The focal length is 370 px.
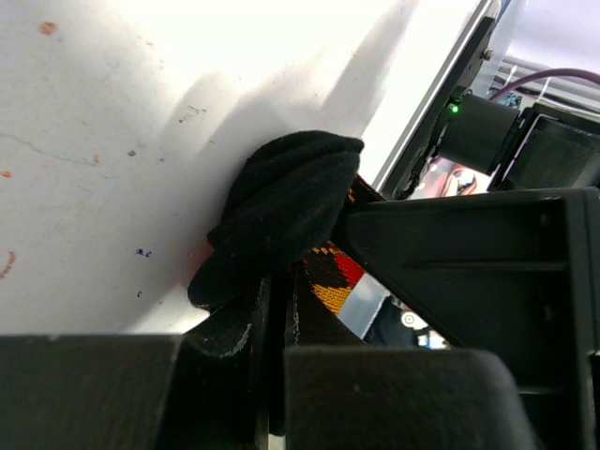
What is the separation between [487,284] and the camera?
4.89 inches

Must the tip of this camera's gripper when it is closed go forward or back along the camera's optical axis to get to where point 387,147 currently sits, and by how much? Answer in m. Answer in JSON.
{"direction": "forward", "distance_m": 0.128}

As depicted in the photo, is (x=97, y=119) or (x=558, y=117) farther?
(x=558, y=117)

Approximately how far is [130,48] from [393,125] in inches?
8.52

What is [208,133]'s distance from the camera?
110 mm

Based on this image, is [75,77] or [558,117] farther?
[558,117]

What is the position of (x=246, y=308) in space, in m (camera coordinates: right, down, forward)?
(-0.014, 0.021, 0.095)

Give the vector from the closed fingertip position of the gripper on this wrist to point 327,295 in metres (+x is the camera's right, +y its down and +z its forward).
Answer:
(0.018, 0.010, 0.002)

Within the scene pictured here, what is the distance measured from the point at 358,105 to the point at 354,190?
6.7 centimetres

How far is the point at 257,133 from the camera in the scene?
13.0 centimetres

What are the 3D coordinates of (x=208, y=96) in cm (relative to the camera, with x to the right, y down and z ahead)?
(-2.5, -3.7, 10.2)

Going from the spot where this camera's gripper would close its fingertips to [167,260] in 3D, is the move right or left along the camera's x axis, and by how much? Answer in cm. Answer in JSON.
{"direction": "left", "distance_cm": 3.8}

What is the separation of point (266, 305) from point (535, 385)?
92 mm

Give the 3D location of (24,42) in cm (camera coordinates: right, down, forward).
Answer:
(-4.7, -3.1, 6.2)

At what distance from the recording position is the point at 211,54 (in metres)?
0.096

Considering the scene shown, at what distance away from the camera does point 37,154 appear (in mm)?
72

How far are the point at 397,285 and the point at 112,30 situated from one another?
0.368ft

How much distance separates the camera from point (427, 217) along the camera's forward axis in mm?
131

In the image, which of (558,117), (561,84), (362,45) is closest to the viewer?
(362,45)

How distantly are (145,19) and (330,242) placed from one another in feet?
0.309

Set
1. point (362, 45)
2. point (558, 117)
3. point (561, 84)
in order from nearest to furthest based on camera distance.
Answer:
point (362, 45) < point (558, 117) < point (561, 84)

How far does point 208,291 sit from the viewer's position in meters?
0.125

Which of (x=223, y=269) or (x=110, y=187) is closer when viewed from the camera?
(x=110, y=187)

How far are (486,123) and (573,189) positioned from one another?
0.767ft

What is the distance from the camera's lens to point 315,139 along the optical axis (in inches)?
5.40

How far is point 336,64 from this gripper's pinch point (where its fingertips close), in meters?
0.089

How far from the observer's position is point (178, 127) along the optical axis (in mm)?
99
